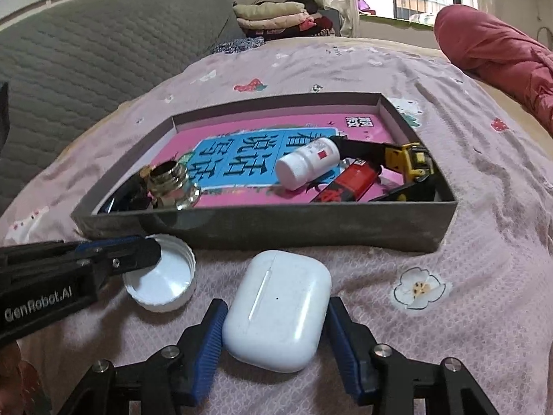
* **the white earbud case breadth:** 4.1 cm.
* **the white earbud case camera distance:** 9.9 cm.
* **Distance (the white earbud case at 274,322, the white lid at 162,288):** 8.1 cm.
